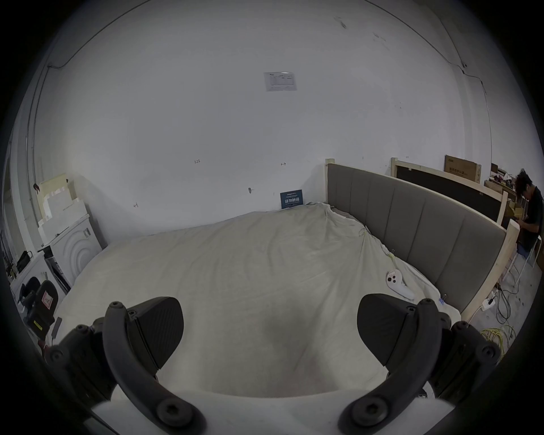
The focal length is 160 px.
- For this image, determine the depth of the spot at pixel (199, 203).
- The depth is 113.1 centimeters.
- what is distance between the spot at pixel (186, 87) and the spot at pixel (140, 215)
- approx 107.0 centimeters
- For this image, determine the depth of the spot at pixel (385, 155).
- Roughly 124.5 centimeters.
